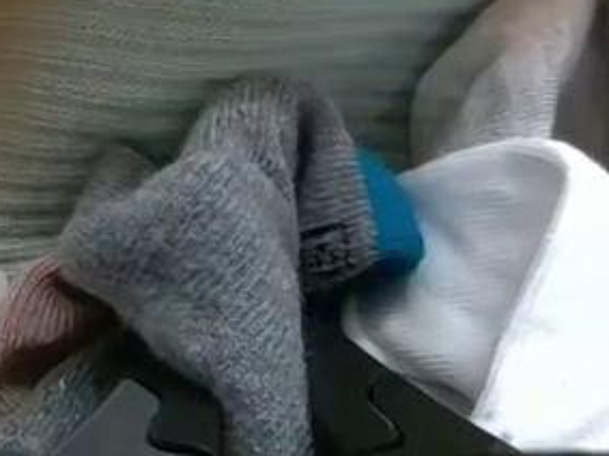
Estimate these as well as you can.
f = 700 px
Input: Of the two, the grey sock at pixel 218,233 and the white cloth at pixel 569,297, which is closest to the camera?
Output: the grey sock
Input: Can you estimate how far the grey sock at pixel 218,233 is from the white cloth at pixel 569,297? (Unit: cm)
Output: 5.4 centimeters
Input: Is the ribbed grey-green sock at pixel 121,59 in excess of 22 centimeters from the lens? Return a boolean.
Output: false
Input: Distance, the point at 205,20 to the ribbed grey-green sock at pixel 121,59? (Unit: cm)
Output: 1.6 centimeters
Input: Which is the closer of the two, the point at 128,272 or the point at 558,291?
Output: the point at 128,272
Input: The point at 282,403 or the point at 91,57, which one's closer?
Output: the point at 282,403
